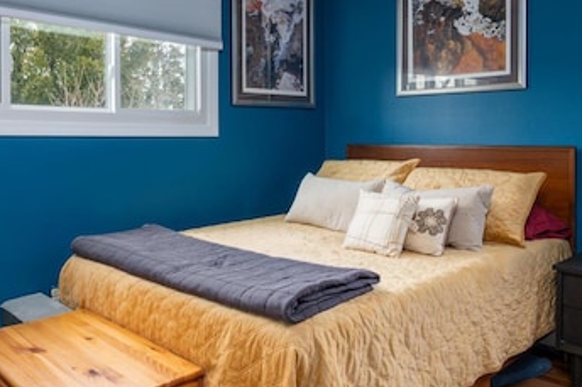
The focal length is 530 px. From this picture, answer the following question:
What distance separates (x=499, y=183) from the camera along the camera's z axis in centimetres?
287

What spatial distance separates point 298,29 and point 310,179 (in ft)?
4.28

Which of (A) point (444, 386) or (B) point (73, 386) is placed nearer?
(B) point (73, 386)

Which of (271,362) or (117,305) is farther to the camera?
(117,305)

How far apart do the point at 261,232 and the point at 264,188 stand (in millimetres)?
887

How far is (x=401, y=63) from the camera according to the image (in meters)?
3.62

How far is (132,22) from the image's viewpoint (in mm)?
2846

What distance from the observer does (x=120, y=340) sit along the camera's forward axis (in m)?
1.91

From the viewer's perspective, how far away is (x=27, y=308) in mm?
2380

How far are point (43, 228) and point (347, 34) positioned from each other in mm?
2537

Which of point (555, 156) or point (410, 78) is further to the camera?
point (410, 78)

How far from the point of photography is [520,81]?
3.11 m

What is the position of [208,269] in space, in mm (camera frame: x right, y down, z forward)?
(-307, 277, 1985)

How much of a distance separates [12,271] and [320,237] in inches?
60.5

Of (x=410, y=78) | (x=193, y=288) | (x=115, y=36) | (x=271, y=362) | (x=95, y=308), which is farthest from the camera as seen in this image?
(x=410, y=78)

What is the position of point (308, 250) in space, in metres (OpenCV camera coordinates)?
(0.08, 0.26, 2.48)

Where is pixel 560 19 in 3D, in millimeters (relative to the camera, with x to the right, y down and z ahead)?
(1498, -976, 2944)

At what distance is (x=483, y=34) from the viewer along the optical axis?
10.6 feet

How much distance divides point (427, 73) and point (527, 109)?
2.23 ft

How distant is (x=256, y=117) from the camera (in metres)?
3.67

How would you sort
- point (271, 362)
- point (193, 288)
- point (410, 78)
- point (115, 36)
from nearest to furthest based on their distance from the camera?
point (271, 362) → point (193, 288) → point (115, 36) → point (410, 78)

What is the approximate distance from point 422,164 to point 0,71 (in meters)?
2.54

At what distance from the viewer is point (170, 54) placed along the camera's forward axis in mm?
3209
